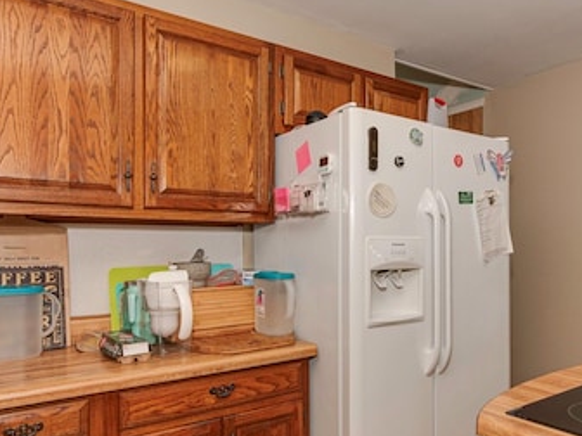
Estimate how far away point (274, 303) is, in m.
2.180
